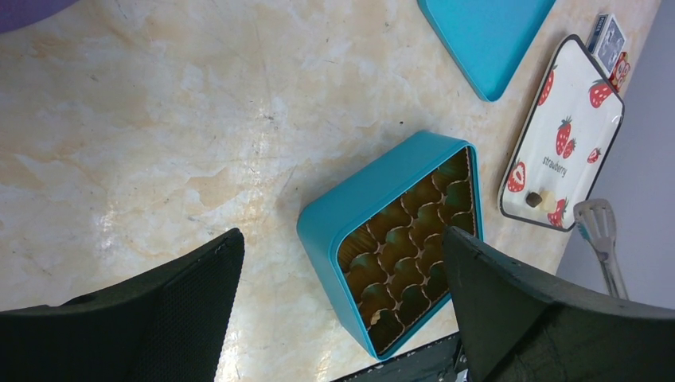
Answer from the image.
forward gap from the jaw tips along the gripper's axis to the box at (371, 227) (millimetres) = 92
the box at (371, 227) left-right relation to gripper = right
